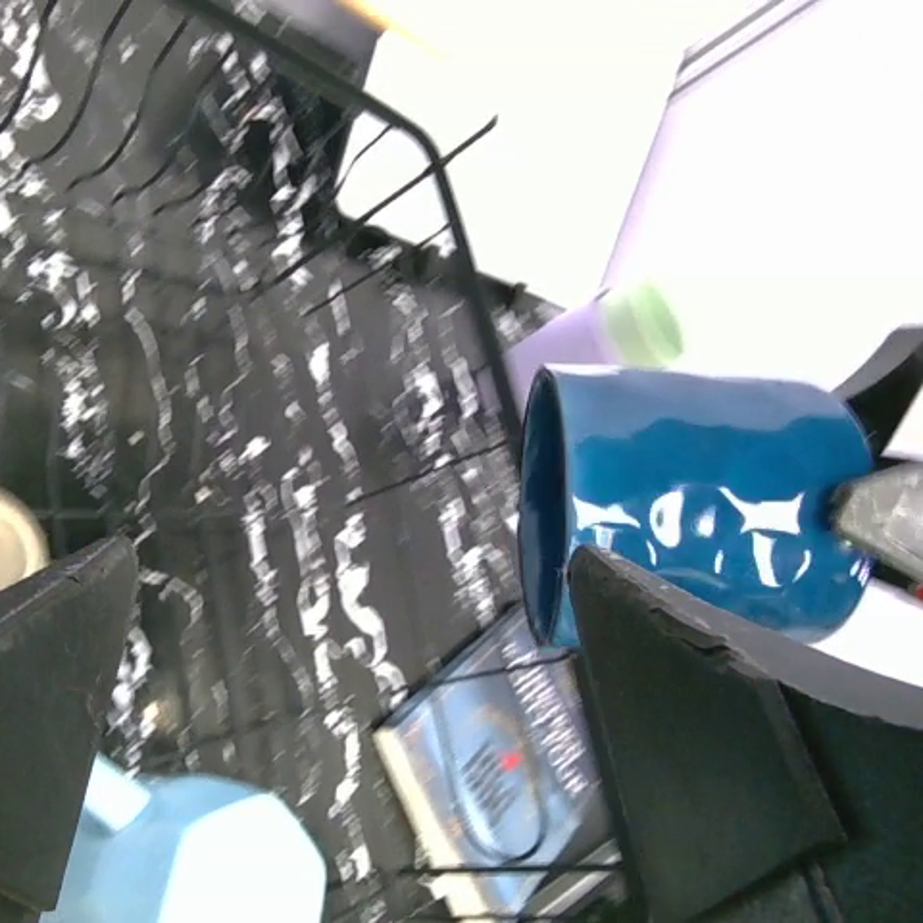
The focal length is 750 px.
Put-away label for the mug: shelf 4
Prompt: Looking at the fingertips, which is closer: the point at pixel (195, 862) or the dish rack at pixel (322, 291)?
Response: Nearer: the point at pixel (195, 862)

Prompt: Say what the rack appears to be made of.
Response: Black metal wire

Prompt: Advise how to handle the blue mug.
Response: Grip it gently but securely

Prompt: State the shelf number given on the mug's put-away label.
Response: Shelf 4

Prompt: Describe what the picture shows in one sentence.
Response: A gripper is near a glossy blue mug by a black wire rack, with a book and other objects on a dark, white-streaked surface.

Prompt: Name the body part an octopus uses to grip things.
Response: An octopus grips things with the suckers on its arms.

